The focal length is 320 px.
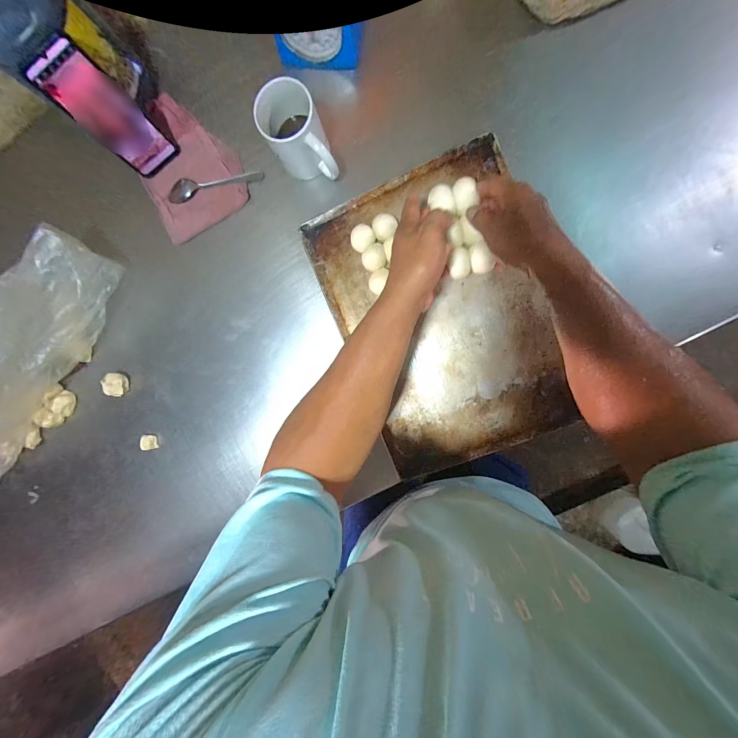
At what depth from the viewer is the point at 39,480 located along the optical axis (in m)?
0.64

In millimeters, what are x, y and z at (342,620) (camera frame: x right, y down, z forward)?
(-17, 156, 197)

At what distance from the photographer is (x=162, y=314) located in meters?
0.56

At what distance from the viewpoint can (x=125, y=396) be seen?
58.3 centimetres

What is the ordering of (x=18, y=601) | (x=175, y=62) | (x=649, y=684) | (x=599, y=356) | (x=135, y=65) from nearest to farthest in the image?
(x=649, y=684) < (x=599, y=356) < (x=135, y=65) < (x=175, y=62) < (x=18, y=601)

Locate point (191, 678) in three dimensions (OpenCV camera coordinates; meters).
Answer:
(-0.088, 0.153, 0.157)

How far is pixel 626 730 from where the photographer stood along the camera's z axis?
144 mm

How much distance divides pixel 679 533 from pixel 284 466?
32.7 centimetres

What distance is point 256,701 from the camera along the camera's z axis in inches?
5.77

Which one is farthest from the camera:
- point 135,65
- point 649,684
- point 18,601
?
point 18,601

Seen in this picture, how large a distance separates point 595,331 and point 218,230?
0.56 m

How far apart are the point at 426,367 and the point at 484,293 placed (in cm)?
14.3

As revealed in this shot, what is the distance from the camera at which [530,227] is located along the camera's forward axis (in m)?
0.32

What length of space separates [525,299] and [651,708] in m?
0.44

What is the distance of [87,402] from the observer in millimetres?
603

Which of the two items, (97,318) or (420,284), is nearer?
(420,284)

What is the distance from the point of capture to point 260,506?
271mm

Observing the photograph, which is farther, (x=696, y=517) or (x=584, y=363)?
(x=584, y=363)

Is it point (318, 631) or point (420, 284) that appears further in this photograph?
point (420, 284)

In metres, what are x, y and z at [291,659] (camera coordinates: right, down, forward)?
(-0.041, 0.155, 0.170)

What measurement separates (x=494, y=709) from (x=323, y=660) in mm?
88

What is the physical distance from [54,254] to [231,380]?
313 millimetres

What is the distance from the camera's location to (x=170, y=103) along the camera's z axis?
529mm
